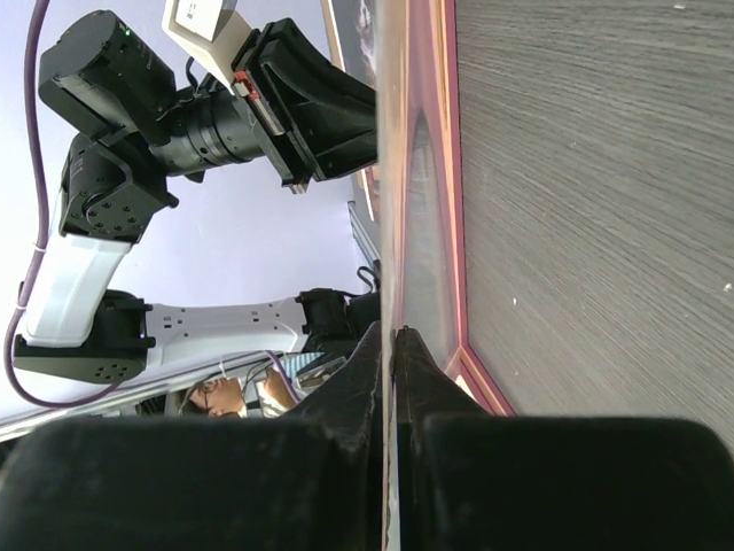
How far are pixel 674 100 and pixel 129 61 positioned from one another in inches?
12.38

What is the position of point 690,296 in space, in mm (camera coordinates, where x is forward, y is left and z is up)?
(171, -118, -8)

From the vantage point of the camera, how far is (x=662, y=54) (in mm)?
158

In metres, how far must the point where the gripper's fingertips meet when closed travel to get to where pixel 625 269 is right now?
0.117

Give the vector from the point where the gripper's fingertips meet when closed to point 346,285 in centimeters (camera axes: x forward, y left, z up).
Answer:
(93.3, 4.9, -0.4)

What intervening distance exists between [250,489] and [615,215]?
0.679ft

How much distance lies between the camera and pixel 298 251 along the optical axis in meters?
1.017

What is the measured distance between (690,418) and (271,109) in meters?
0.287

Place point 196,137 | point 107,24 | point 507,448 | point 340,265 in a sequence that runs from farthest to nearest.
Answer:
point 340,265, point 196,137, point 107,24, point 507,448

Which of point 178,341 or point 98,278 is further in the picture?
point 178,341

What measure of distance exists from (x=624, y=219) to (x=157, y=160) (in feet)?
1.105

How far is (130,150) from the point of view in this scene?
1.264 ft

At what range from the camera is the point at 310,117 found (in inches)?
13.51

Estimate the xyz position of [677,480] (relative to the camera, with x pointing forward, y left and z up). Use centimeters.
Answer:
(3.0, -2.0, -1.3)

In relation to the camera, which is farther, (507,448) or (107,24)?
(107,24)

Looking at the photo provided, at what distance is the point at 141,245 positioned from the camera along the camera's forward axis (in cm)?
93.4

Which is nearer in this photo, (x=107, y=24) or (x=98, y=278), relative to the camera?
(x=107, y=24)

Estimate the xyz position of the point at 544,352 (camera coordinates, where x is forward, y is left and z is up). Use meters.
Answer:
(0.299, -0.110, -0.048)

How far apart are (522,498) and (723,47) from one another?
0.163 m

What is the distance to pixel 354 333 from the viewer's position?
71.1 cm

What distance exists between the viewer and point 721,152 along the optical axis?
0.473ft

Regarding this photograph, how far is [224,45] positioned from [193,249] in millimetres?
699

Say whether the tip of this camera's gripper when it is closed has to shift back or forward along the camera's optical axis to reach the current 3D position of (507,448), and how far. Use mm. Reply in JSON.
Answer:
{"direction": "back", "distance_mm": 117}

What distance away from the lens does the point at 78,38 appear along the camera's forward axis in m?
0.324

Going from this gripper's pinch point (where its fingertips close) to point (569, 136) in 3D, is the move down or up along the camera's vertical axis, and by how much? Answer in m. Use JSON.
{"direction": "up", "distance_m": 0.081}

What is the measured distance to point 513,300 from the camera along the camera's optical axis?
1.068 feet

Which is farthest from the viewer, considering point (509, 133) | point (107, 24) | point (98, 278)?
point (98, 278)
